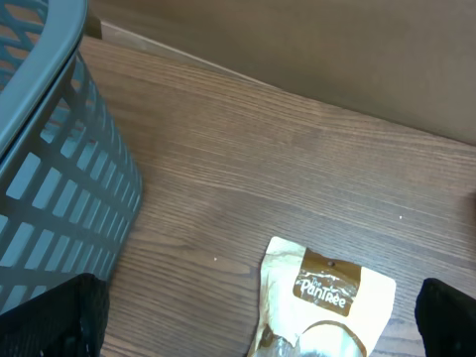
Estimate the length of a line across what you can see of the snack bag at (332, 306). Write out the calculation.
Actual size ~ 14.9 cm
Edge pixels: (260, 296), (390, 315)
Apparent size = sqrt((390 - 260)**2 + (315 - 296)**2) = 131 px
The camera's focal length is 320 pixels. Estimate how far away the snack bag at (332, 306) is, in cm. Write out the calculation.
Distance = focal length * actual size / apparent size = 320 * 14.9 / 131 = 36.4 cm
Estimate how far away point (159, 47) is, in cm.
50.6
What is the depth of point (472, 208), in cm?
41.8
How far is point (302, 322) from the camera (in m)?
0.344
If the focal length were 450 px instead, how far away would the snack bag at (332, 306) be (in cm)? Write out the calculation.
Distance = focal length * actual size / apparent size = 450 * 14.9 / 131 = 51.2 cm
